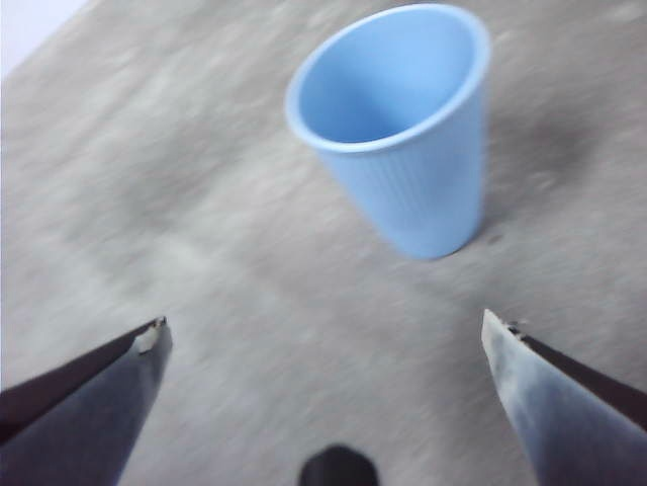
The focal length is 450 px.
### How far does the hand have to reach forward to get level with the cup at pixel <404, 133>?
Estimated 5.2 centimeters.

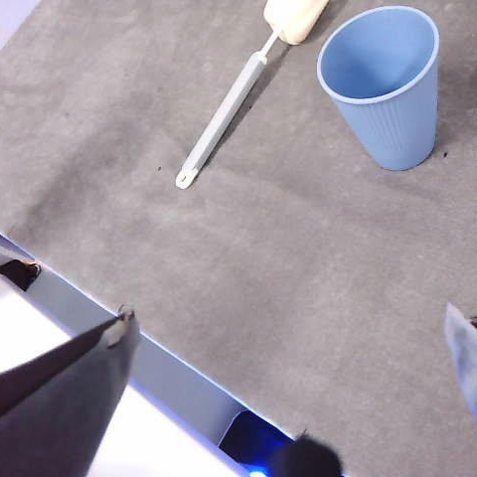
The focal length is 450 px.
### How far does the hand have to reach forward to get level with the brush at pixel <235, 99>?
Estimated 38.0 centimeters.

